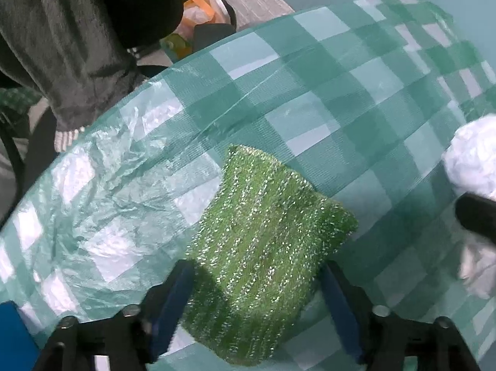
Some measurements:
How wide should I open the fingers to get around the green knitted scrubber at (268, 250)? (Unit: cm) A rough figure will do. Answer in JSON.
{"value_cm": 7}
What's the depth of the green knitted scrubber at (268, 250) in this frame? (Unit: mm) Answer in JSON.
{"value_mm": 111}
